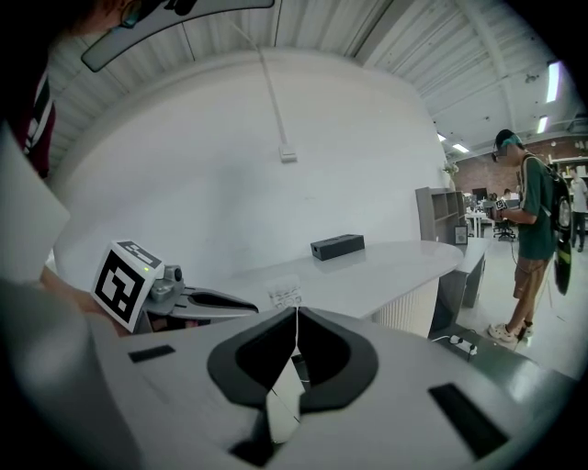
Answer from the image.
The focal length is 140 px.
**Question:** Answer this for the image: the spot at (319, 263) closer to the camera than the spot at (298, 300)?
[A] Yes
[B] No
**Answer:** B

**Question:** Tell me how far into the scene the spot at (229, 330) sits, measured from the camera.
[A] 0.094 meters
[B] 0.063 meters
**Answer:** B

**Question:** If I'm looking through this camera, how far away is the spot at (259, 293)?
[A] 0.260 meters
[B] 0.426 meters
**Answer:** B

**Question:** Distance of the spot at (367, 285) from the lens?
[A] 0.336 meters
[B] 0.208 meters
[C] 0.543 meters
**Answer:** A

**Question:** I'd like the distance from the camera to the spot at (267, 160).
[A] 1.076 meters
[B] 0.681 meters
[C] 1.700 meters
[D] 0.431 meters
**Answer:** B

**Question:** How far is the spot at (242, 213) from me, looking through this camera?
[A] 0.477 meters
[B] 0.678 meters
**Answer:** B

